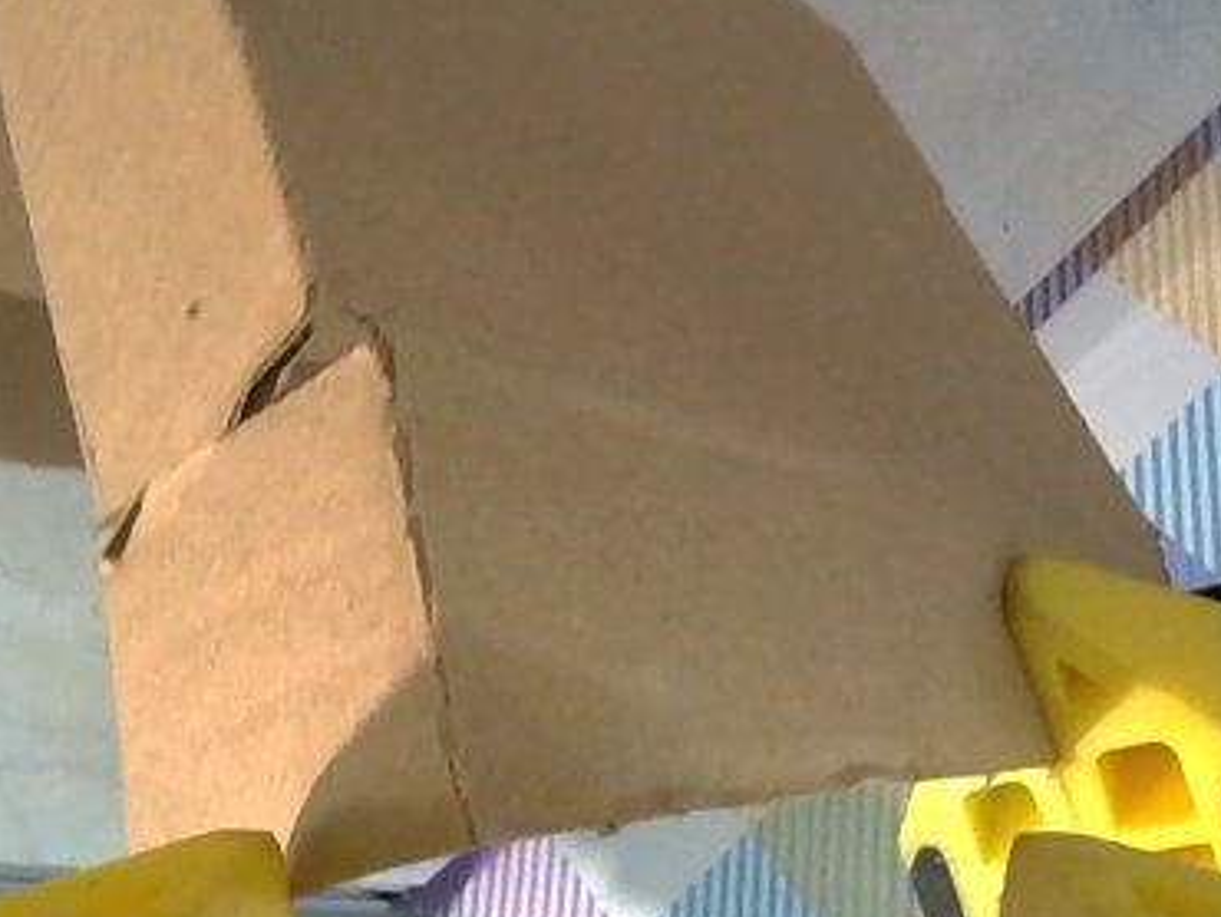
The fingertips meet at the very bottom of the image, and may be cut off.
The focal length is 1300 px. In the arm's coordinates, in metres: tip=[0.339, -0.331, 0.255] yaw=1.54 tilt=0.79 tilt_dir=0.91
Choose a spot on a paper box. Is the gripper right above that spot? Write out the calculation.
Paper box: at (572, 423)
Where the gripper would land: (575, 810)
Error right in the picture: about 0.021 m
Error up in the picture: about 0.003 m
Picture right, in the arm's axes = (cos(yaw), sin(yaw)) = (cos(1.54), sin(1.54)) = (0.031, 1.000)
Picture up, in the arm's axes = (-sin(yaw), cos(yaw)) = (-1.000, 0.031)
Move = error right * picture right + error up * picture up = 0.021 * (0.031, 1.000) + 0.003 * (-1.000, 0.031) = (-0.002, 0.021) m
Target = tip + move = (0.339, -0.331) + (-0.002, 0.021) = (0.337, -0.310) m
Length of the move = sqrt((-0.002)^2 + 0.021^2) = 0.021 m
Lined up (within 0.02 m)? 0.021 >= 0.02, so no
